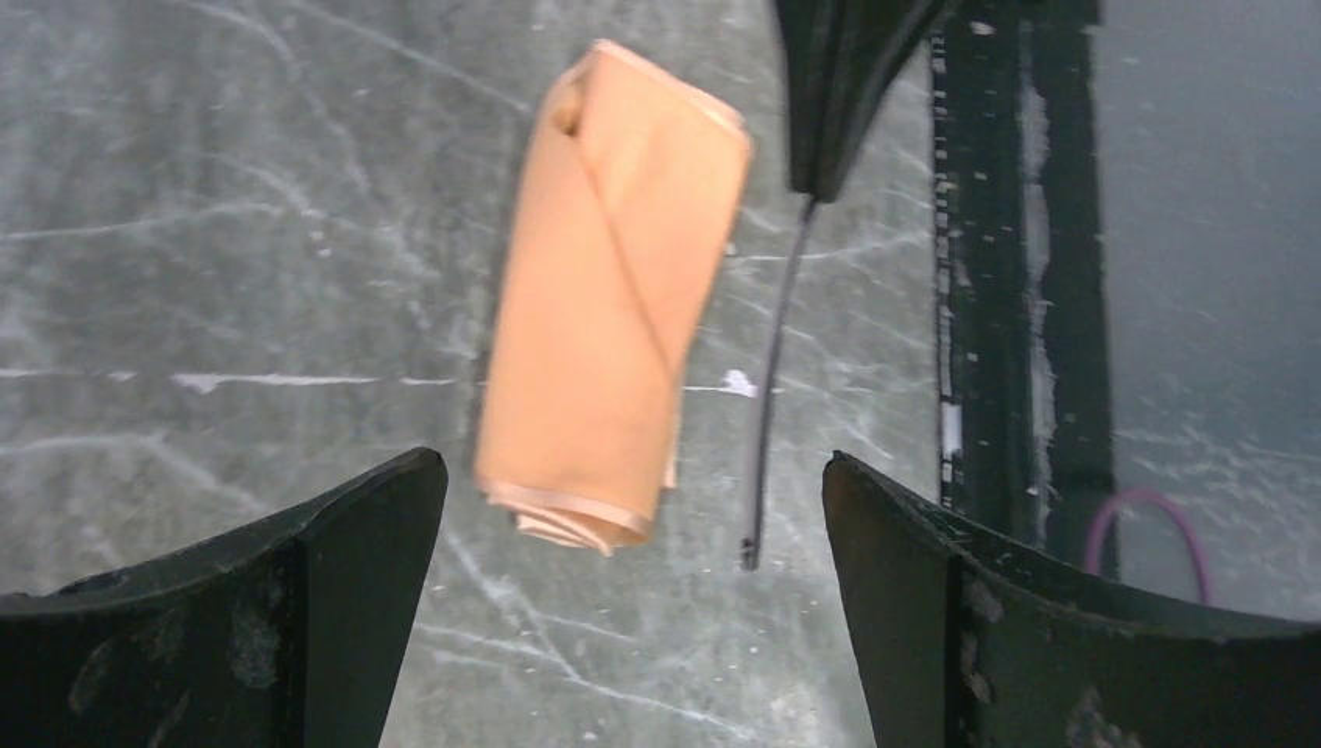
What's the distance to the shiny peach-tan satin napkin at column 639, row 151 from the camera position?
Roughly 36.6 centimetres.

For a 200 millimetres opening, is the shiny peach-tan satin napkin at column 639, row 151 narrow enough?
Yes.

